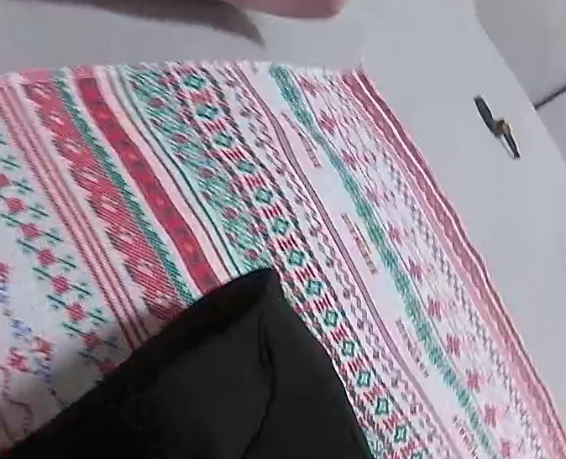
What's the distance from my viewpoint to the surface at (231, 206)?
The surface at (231, 206) appears at a camera distance of 29.7 centimetres.
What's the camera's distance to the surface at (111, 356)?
The distance between the lens and the surface at (111, 356) is 20.7 centimetres.
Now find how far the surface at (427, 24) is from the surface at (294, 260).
The distance of the surface at (294, 260) from the surface at (427, 24) is about 66.1 centimetres.
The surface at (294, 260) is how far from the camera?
Along the camera's viewing axis, the surface at (294, 260) is 31.6 centimetres out.
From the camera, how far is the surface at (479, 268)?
The estimated depth of the surface at (479, 268) from the camera is 51.5 centimetres.
